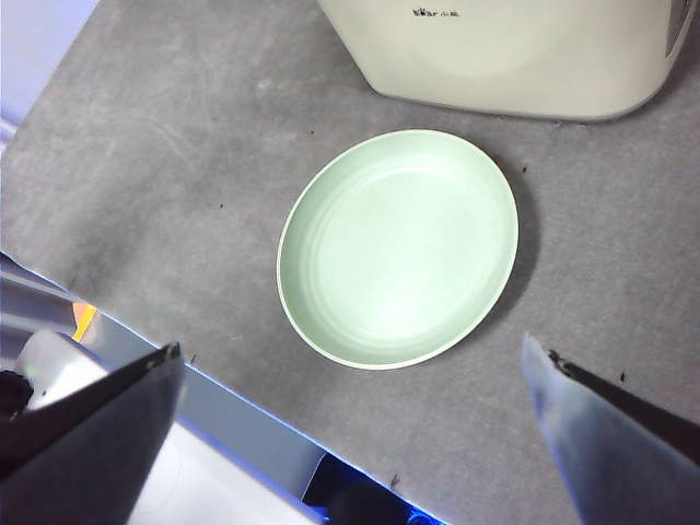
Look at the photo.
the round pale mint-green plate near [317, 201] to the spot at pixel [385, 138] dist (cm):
7.9
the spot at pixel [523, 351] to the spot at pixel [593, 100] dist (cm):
17.4
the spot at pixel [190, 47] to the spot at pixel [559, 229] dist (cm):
51.6
